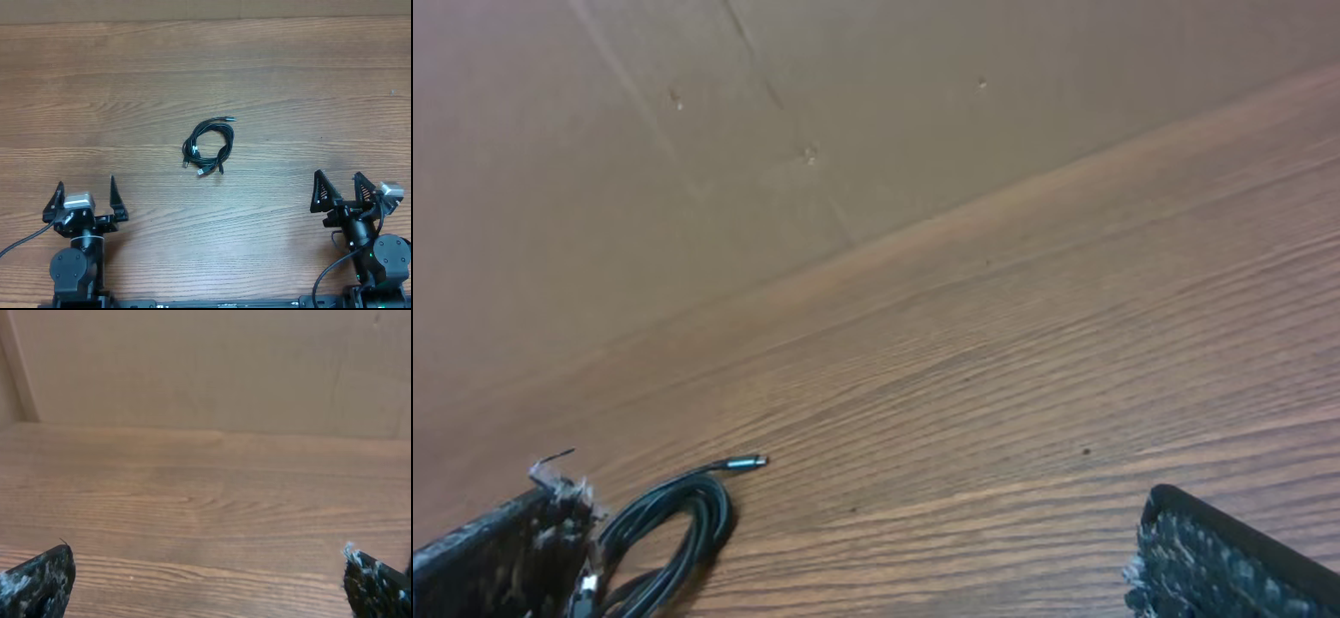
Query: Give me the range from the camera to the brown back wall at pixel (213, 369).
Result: 57.0 centimetres.
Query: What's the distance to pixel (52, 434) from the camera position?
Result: 62.3 centimetres.
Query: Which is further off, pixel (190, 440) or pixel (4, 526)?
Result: Pixel (190, 440).
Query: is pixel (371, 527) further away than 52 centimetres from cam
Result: No.
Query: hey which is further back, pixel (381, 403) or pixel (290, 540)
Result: Pixel (381, 403).
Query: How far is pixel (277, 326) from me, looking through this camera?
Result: 51.4 centimetres.
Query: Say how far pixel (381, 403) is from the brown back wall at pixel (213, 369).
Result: 34.8 centimetres.
